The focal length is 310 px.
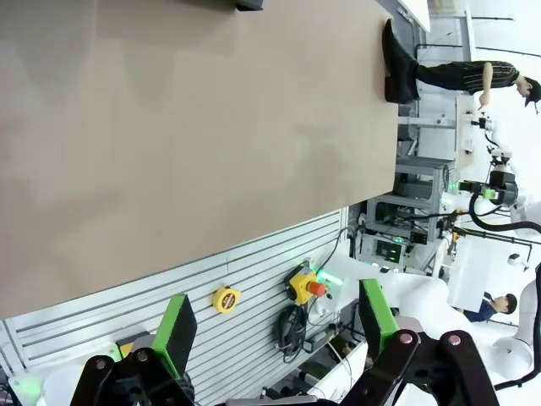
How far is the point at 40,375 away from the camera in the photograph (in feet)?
1.222

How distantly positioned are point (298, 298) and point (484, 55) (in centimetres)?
378.4

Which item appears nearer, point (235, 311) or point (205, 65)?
point (205, 65)

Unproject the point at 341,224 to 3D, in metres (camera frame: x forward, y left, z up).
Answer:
(1.027, -0.244, -0.057)

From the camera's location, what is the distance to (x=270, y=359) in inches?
34.28

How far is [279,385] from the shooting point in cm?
95.6

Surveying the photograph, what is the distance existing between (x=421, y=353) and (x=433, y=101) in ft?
12.738

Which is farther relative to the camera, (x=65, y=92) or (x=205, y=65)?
(x=205, y=65)

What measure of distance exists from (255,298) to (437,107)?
3.458 m

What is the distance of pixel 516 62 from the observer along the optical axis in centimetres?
243.2

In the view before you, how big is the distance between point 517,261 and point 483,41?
2.556m

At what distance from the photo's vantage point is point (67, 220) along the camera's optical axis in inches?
11.79

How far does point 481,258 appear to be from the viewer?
2280 millimetres

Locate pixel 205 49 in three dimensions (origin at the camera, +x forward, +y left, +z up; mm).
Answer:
(392, 91, 225)

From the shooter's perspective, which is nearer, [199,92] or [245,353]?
[199,92]

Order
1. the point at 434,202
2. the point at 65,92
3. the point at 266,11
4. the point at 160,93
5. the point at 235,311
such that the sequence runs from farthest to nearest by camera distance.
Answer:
the point at 434,202, the point at 235,311, the point at 266,11, the point at 160,93, the point at 65,92

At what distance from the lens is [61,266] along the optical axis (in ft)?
0.984

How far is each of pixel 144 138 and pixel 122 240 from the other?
0.431 feet

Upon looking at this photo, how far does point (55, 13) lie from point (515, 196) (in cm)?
97.9

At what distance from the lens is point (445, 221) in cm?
229.7

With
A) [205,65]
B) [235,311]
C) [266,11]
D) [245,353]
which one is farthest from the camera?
[245,353]

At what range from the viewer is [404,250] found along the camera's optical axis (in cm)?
269.3

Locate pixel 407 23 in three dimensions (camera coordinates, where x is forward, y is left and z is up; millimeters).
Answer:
(3214, -1773, 2389)
